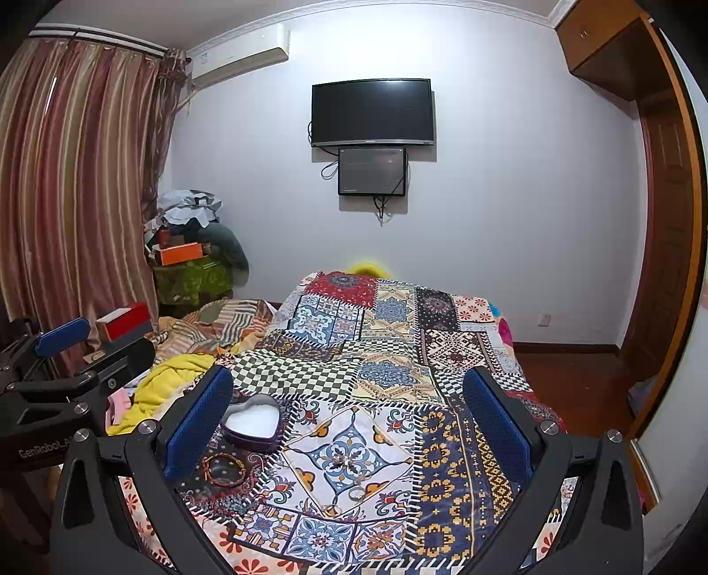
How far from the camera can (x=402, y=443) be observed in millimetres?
352

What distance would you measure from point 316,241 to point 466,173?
102.9 cm

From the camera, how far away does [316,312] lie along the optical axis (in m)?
0.846

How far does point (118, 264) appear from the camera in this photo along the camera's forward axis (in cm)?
138.1

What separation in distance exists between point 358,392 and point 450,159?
1.453m

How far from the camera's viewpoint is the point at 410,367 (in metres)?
0.588

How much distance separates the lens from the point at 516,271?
1.476 meters

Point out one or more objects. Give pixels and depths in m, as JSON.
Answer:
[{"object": "bedspread", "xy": [443, 353], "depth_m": 0.718}]

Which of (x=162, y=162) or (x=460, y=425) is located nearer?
(x=460, y=425)

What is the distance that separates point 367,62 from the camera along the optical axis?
1.283 metres

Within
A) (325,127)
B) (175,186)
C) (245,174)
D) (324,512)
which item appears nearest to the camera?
(324,512)

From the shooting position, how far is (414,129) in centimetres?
131.8

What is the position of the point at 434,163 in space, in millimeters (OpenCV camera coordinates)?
(522, -751, 1411)

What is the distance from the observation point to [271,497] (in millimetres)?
265

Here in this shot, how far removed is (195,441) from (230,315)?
4.073ft

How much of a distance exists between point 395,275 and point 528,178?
106.6 cm

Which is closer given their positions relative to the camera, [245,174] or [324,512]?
[324,512]

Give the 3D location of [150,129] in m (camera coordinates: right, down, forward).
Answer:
(-1.530, -1.283, 1.462)
